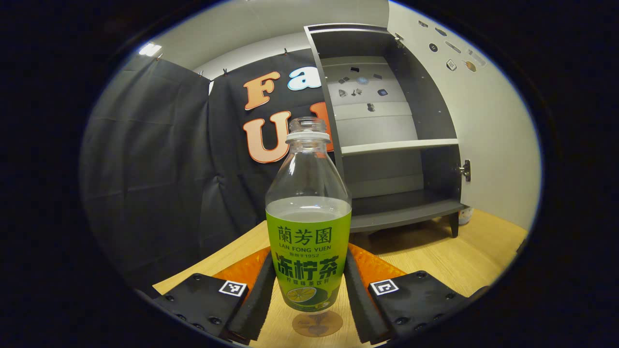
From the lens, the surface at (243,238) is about 0.606 metres away.
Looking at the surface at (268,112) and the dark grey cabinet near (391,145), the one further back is the surface at (268,112).
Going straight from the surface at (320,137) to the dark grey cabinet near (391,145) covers 0.263 metres.
